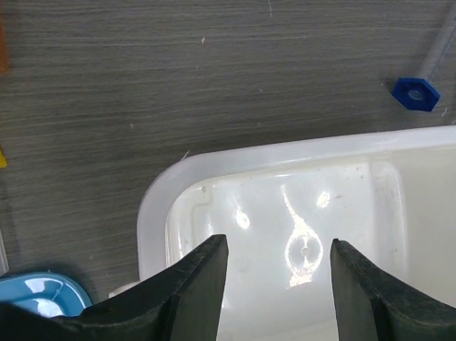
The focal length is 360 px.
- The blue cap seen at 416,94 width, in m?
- around 0.052 m
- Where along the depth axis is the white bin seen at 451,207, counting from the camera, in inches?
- around 15.3 in
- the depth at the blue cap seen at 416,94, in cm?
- around 42.5 cm
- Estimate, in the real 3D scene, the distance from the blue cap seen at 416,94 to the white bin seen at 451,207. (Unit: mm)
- around 140 mm
